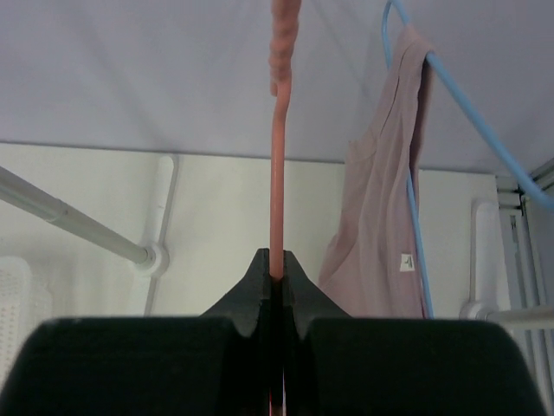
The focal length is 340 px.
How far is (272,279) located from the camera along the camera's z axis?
0.107 m

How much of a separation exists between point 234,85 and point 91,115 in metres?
0.258

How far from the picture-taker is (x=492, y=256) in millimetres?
515

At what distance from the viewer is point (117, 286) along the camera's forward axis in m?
0.542

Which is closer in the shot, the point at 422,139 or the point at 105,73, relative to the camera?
the point at 422,139

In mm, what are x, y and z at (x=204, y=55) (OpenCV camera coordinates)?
(-86, -178, 384)

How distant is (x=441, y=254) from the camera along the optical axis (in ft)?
1.755

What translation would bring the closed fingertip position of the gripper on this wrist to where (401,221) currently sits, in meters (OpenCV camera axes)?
(0.082, -0.013, 0.076)

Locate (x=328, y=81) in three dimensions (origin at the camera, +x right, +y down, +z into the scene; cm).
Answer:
(5.8, -15.6, 40.8)

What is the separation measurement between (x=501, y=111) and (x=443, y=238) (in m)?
0.208

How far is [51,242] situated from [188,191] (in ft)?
0.812

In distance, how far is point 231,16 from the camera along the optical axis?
1.093ft

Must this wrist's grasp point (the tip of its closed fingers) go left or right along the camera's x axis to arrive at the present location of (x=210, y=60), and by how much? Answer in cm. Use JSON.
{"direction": "left", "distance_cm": 7.9}

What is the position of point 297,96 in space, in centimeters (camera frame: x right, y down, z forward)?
(2.2, -15.0, 44.1)

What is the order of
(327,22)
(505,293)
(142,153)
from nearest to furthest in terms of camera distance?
(327,22) → (505,293) → (142,153)

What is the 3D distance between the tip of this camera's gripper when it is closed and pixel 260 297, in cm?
5.9

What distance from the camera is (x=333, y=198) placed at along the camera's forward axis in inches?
22.75

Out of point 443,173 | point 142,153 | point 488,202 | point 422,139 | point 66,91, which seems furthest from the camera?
point 142,153

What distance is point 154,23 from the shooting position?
348 millimetres

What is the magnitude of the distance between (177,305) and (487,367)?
1.788ft

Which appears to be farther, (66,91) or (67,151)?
(67,151)

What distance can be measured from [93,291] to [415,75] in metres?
0.553

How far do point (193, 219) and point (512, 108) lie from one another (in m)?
0.488

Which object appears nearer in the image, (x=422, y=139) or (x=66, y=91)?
(x=422, y=139)

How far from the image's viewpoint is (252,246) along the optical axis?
55.5 cm

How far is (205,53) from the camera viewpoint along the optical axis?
0.381 metres

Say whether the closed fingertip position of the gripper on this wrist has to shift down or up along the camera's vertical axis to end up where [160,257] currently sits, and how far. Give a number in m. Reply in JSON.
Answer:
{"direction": "down", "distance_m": 0.053}
